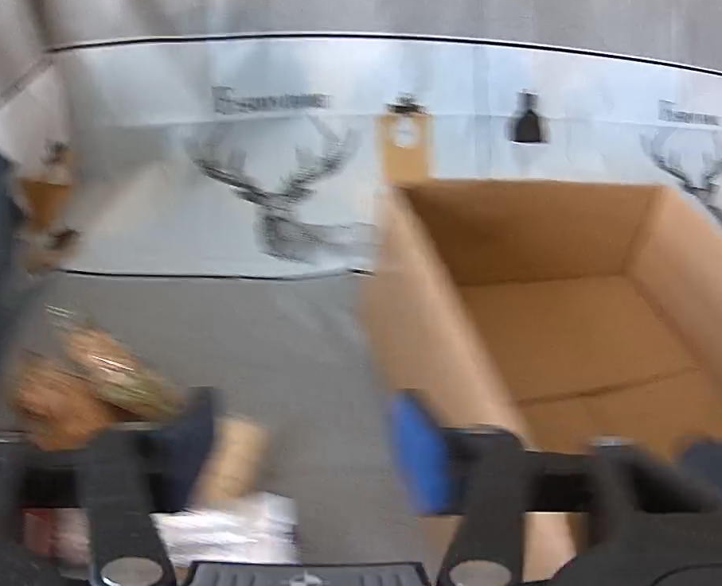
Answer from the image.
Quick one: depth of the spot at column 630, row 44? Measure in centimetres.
From where the picture was taken, the spot at column 630, row 44 is about 71 cm away.

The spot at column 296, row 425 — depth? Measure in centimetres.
Along the camera's viewing axis, the spot at column 296, row 425 is 41 cm out.

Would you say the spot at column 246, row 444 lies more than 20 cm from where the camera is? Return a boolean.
true

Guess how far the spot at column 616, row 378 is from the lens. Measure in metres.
In camera coordinates, the spot at column 616, row 378 has a depth of 0.45 m.

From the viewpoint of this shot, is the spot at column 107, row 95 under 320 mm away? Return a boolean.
false

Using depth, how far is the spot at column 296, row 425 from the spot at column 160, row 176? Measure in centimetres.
The distance from the spot at column 296, row 425 to the spot at column 160, row 176 is 33 cm.

